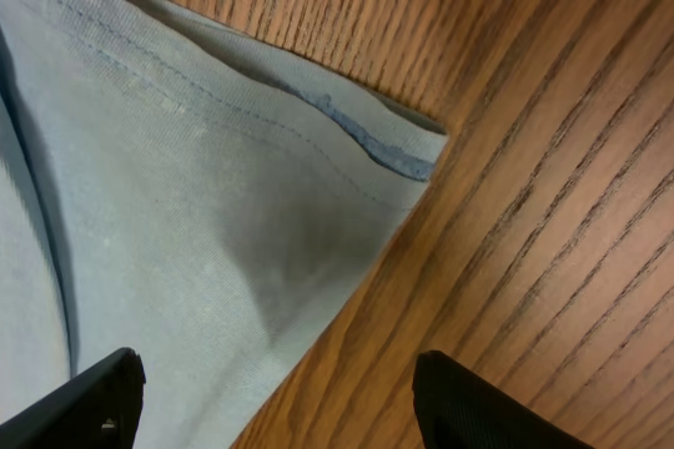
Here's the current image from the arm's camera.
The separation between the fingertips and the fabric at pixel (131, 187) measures 3 inches.
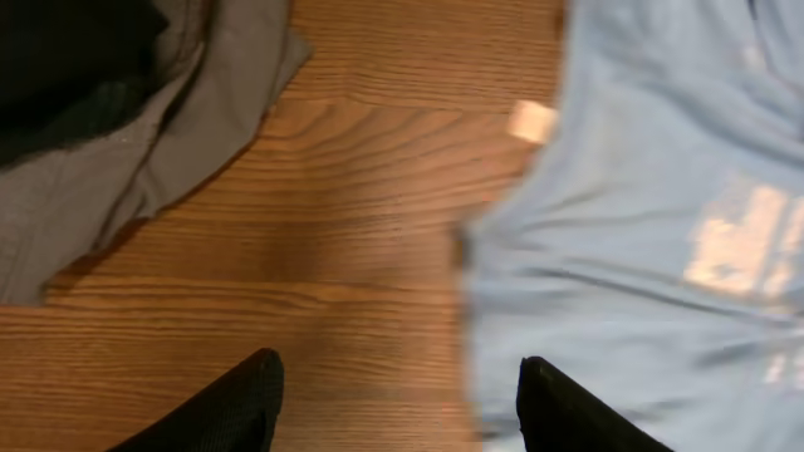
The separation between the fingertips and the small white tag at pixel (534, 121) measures 9 inches.
